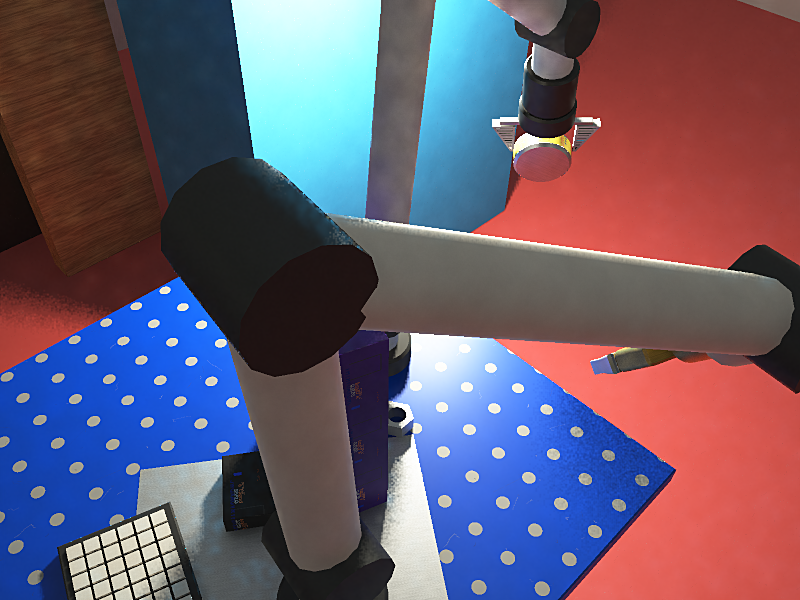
### distance the box at pixel <245, 492> and the nut at pixel <399, 412>
Report lengths in cm. Reply in plain English.
A straight line from the box at pixel <245, 492> to the nut at pixel <399, 412> would be 22.6 centimeters long.

### Camera-to-nut at pixel <399, 412> range in cm? Reply in plain English.
From the lens, the nut at pixel <399, 412> is about 99.4 centimeters away.

### Depth estimate for point <665, 45>, please. Report lengths in cm. Reply in plain English.
The camera is separated from point <665, 45> by 320.3 centimeters.

### How far into the scene is point <643, 407>, counting from the camera in cm? Reply in plain English.
The range from the camera to point <643, 407> is 184.0 centimeters.

